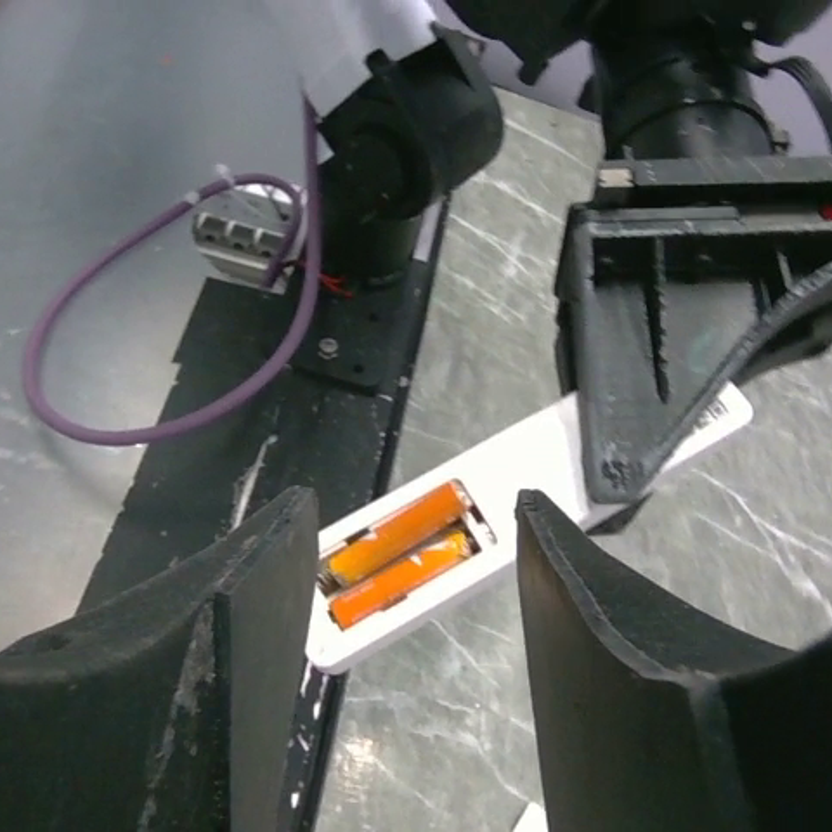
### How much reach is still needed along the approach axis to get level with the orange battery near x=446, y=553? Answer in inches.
Roughly 1.0 inches.

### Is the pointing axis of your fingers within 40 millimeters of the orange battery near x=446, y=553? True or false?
False.

